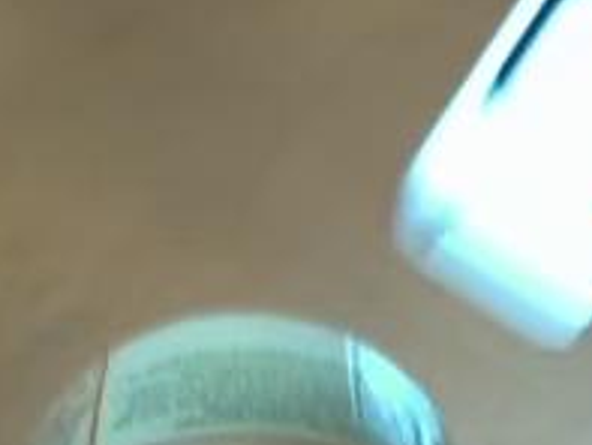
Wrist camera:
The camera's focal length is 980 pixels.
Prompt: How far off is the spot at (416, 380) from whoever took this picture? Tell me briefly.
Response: Measured from the camera, the spot at (416, 380) is 40.9 cm away.

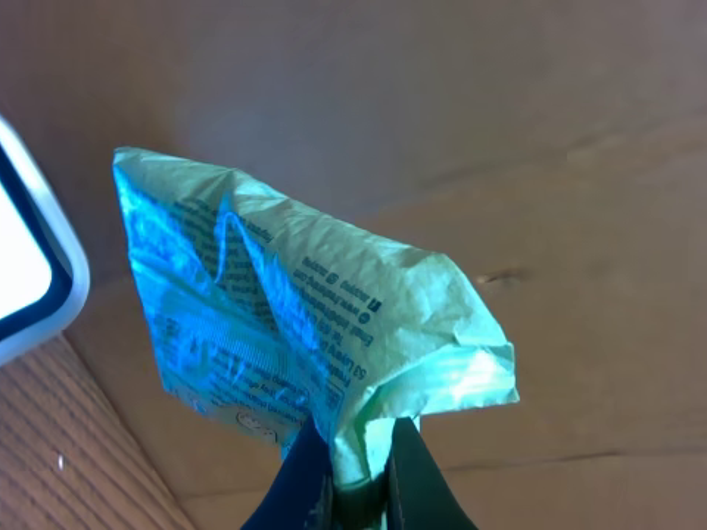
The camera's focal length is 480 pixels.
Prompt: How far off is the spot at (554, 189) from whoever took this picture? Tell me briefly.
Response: Measured from the camera, the spot at (554, 189) is 16.6 cm away.

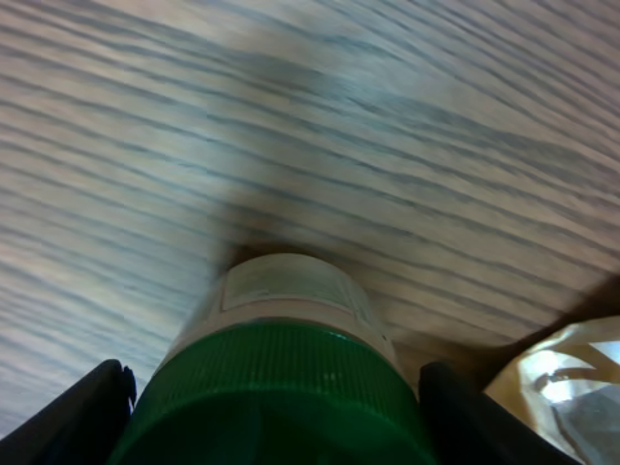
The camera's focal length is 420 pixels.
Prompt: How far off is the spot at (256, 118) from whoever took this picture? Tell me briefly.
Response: Measured from the camera, the spot at (256, 118) is 14.4 cm away.

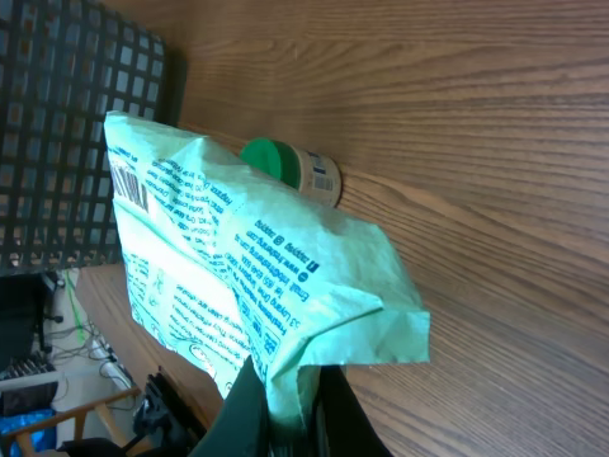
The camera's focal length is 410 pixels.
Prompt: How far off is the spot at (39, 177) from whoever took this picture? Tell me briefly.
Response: Measured from the camera, the spot at (39, 177) is 50.3 cm away.

